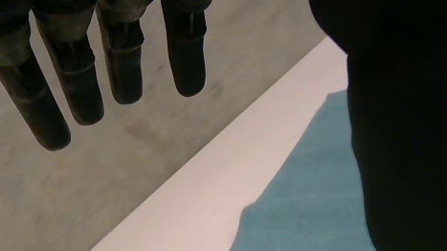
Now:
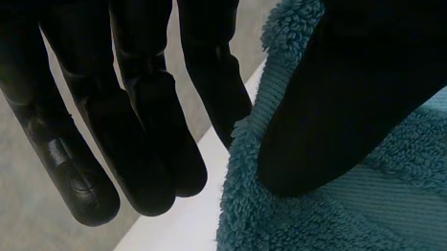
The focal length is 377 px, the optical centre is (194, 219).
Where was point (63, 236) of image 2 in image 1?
out of view
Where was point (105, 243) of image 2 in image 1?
out of view
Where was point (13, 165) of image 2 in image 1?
out of view
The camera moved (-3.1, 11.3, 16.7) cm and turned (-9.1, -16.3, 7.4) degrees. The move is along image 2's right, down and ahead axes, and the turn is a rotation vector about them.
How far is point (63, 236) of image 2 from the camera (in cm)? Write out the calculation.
Match in image 1: out of view, so can't triangulate
Estimated depth ~ 54.9 cm
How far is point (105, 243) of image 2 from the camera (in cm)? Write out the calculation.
Match in image 1: out of view, so can't triangulate
Estimated depth ~ 56.5 cm
